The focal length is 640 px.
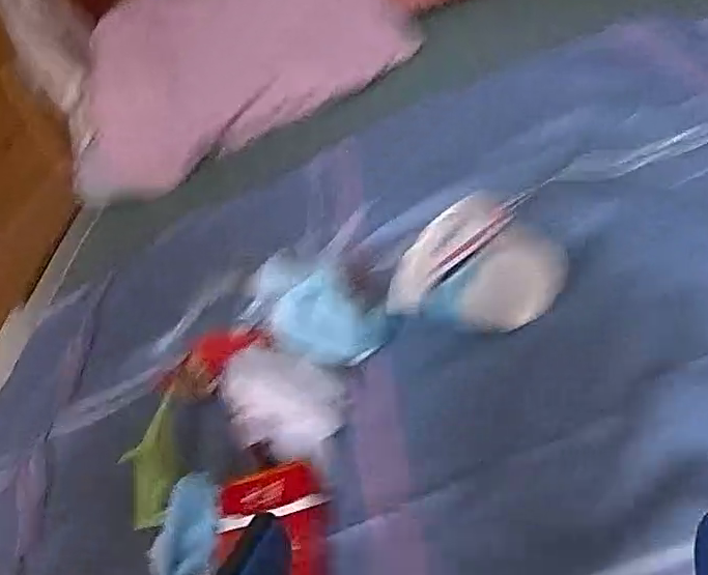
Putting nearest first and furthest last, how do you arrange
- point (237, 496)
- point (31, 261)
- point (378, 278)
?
point (237, 496) < point (378, 278) < point (31, 261)

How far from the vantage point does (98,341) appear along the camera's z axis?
0.641 m

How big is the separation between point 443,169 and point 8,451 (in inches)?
20.45

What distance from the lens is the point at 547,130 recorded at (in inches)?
19.56

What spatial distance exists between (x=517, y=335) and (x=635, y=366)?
7.6 cm

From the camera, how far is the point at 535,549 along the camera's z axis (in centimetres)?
24.9

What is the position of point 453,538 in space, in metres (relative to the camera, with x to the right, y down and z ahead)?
(0.043, 0.115, 0.275)

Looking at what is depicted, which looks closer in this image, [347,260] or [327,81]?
[347,260]

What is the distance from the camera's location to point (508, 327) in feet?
1.153

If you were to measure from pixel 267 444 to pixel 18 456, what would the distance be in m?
0.380

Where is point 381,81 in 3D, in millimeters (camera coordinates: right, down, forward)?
(28, -267, 802)

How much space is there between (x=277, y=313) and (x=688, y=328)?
236 mm

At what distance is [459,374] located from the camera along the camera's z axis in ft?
1.149

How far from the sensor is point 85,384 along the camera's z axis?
58.5 cm

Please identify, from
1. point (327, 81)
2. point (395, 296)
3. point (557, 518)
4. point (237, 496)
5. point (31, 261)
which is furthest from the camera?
point (31, 261)

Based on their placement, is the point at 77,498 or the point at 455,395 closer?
the point at 455,395

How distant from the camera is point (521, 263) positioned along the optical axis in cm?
34.0

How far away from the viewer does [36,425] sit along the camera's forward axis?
1.939 ft

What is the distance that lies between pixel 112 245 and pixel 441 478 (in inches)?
27.56

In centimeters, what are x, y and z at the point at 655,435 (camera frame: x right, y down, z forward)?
(13.3, 6.5, 25.6)

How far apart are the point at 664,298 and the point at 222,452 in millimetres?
290

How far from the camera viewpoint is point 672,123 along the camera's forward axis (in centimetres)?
42.6

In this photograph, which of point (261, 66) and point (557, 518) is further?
point (261, 66)
